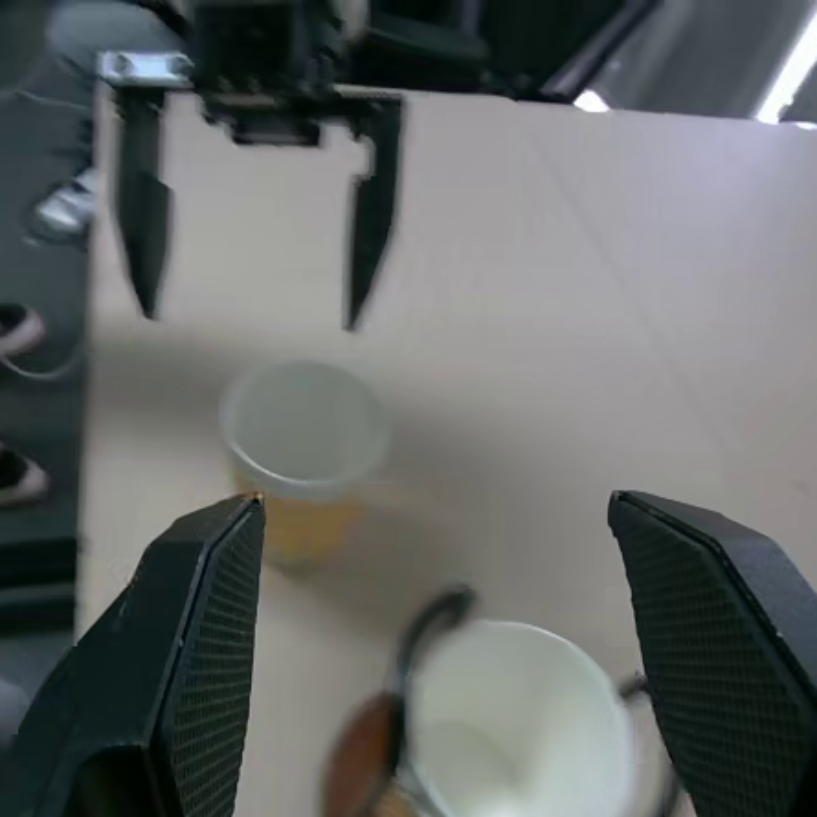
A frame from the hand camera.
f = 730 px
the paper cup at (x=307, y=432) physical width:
3 inches
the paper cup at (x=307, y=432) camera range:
14 inches
